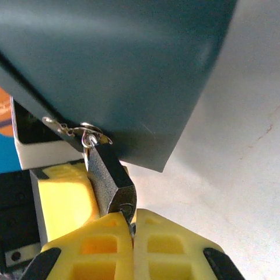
(1) Between the spot at pixel (x=273, y=98) and the spot at pixel (x=169, y=241), what's closest to the camera?
Solution: The spot at pixel (x=169, y=241).
(2) The spot at pixel (x=269, y=179) and the spot at pixel (x=111, y=202): which is further from the camera?
Solution: The spot at pixel (x=269, y=179).
(3) Can you tell how far the padlock seen at (x=110, y=178) is from the camera? Report lengths in m.
Solution: About 0.092 meters.
(4) the key seen at (x=130, y=218) further than 0.1 meters from cam
Yes or no?
Solution: No.
(5) Tell me the distance from the viewpoint to the spot at pixel (x=122, y=237). Report lengths in m.
Solution: About 0.069 meters.
(6) From this vantage point, how far off is the spot at pixel (x=30, y=152)? Report lengths in m.
Solution: About 0.169 meters.
